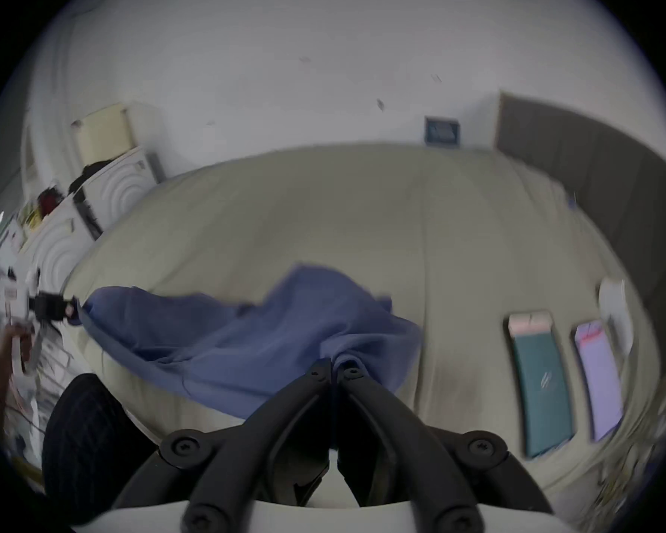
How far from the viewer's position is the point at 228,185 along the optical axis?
2.034 feet

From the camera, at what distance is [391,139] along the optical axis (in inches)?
36.38

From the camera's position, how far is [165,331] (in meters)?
0.214

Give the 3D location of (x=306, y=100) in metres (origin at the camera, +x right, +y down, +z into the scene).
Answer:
(-0.133, -0.826, 0.845)

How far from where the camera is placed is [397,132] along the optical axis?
893mm

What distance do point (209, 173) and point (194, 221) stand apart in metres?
0.542

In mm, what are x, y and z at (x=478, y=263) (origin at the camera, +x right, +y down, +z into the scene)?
(196, -6, 245)

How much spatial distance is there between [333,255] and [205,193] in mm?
582

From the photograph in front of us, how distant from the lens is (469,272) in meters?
0.237

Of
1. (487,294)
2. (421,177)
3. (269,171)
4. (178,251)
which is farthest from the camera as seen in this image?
(269,171)

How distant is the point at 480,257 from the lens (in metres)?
0.252

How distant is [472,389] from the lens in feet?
0.469

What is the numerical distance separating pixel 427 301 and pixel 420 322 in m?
0.030

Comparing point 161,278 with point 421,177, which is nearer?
point 161,278

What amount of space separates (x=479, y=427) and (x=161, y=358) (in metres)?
0.344

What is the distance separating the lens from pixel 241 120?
37.06 inches

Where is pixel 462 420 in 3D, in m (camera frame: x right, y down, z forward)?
(0.110, 0.130, 0.126)

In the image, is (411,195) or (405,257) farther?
(411,195)

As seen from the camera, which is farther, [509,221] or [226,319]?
[509,221]

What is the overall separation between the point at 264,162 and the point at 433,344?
0.842 m

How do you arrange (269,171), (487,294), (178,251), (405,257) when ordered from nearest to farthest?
(487,294) < (405,257) < (178,251) < (269,171)

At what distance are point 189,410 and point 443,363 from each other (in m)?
0.269

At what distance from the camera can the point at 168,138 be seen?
1021 millimetres
